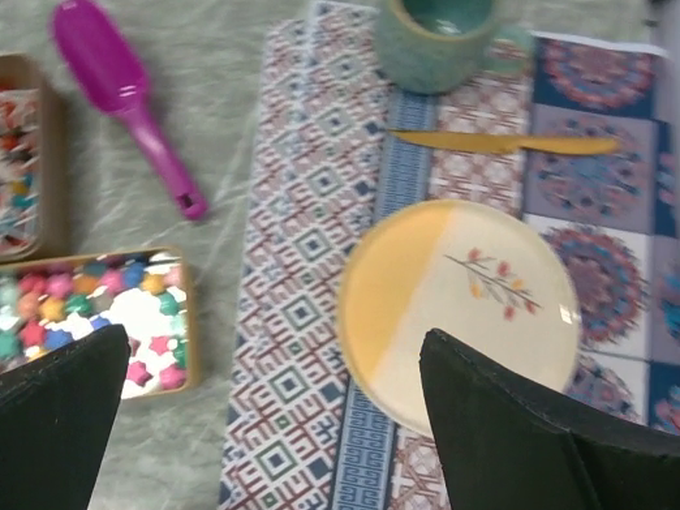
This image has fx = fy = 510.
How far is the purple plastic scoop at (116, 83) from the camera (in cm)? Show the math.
Real span ≈ 23.1 cm
Edges: (65, 0), (198, 217)
Apparent span = √((198 − 65)² + (217 − 0)²) = 255 px
Depth = focal length × real span / apparent span = 510 × 23.1 / 255 = 46.2 cm
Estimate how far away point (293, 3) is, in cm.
51.9
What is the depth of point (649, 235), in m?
0.47
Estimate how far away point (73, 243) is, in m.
0.46
